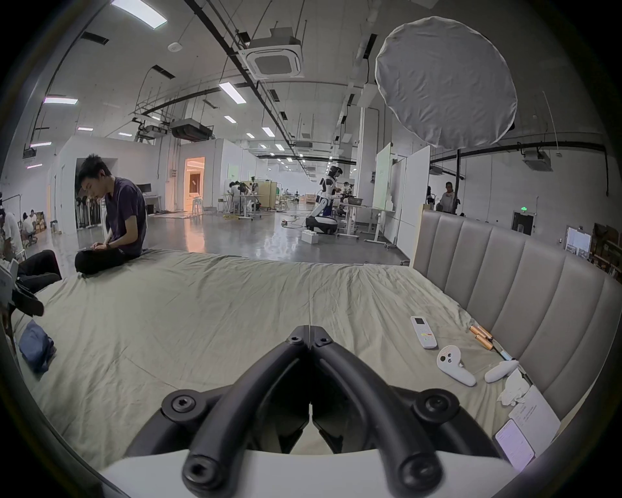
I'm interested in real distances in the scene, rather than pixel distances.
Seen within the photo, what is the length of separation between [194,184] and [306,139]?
16.516ft

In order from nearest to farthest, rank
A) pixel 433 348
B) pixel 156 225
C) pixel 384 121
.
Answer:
pixel 433 348, pixel 156 225, pixel 384 121

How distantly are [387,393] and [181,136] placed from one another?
26.131ft

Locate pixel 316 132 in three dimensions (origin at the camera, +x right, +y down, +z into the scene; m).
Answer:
(0.220, -4.869, 6.683)

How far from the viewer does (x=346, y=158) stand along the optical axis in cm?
659.4

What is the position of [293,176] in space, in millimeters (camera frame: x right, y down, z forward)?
(-696, -2773, 6609)

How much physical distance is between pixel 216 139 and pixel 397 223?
6956 mm

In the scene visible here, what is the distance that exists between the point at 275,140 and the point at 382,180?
5.30 metres

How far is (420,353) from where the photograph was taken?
373 millimetres

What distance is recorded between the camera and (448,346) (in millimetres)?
332

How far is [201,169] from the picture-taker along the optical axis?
6072 millimetres

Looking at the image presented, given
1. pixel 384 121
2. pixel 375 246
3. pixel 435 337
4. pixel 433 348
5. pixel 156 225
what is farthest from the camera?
pixel 384 121

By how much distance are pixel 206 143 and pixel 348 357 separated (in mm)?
8139

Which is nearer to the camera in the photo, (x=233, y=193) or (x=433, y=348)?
(x=433, y=348)

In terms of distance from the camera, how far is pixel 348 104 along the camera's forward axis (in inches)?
197.71

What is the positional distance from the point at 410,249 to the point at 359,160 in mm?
3953

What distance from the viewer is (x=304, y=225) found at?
484.1cm

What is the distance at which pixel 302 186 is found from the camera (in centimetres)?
666.8

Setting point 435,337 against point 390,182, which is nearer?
point 435,337

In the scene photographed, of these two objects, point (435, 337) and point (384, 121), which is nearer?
point (435, 337)

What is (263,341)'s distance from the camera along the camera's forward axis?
0.41 m

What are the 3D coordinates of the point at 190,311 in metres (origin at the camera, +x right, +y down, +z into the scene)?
(-0.364, 0.188, 0.460)

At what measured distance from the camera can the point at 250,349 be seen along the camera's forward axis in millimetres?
376
